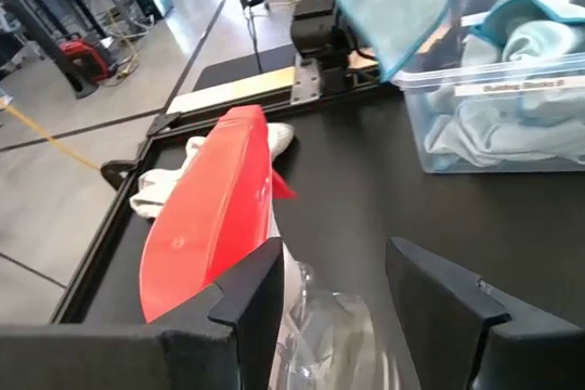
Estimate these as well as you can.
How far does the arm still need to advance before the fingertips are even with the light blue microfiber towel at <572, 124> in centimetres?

around 24.2 cm

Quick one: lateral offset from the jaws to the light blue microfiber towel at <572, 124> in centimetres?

right by 24.6 cm

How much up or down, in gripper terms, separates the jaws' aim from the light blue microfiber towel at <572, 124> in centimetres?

up by 0.9 cm

